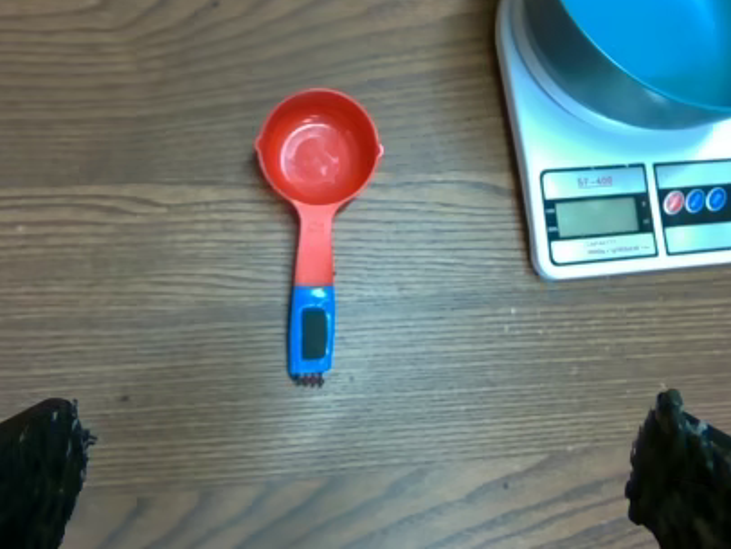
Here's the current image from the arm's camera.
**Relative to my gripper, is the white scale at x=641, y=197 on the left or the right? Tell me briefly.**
From what I can see, right.

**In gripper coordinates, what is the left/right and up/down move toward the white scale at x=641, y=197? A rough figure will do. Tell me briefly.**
Shift 161 millimetres right and 63 millimetres down.

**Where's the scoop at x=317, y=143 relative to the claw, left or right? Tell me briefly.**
That's left.

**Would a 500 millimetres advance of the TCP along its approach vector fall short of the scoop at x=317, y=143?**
nope

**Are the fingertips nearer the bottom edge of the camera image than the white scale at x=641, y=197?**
Yep.

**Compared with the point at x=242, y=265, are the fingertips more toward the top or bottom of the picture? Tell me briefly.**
The fingertips are closer to the bottom edge than the point at x=242, y=265.

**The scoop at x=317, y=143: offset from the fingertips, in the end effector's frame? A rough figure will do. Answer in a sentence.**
It's 29 millimetres left, 31 millimetres down and 247 millimetres forward in the gripper's frame.

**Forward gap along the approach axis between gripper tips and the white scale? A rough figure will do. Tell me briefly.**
About 245 millimetres.

